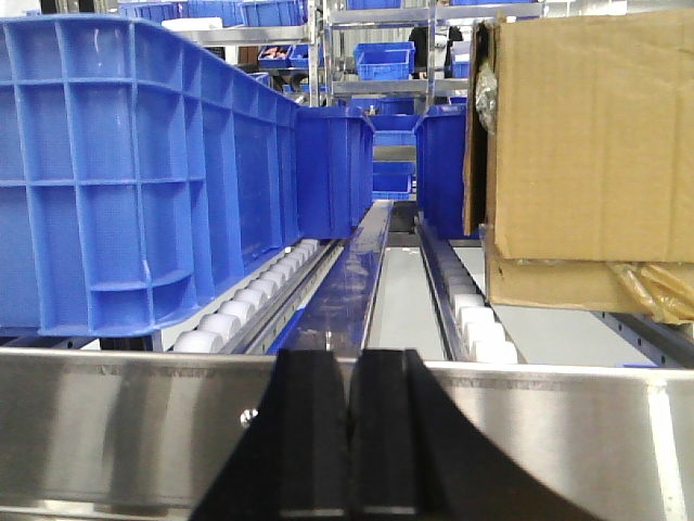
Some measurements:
<question>In three-dimensional space, how far apart are the box seen at (586, 140) and the blue crate seen at (130, 175) in cm? Roughly is fine. Digits only.</question>
<answer>27</answer>
<question>In three-dimensional space, how far apart are the steel shelf beam seen at (118, 423) and pixel (98, 179) in cm? Roughly is fine. Digits only.</question>
<answer>12</answer>
<question>In three-dimensional space, how far apart are pixel (80, 358) and pixel (181, 340) in cm? Roughly is fine. Digits only.</question>
<answer>10</answer>
<question>In three-dimensional space, how far apart are pixel (445, 255) and pixel (255, 257) in cm? Roughly is fine. Digits only.</question>
<answer>22</answer>
<question>In three-dimensional space, how far apart are pixel (530, 432) and pixel (10, 56) in cm? Roughly is fine. Digits only.</question>
<answer>29</answer>
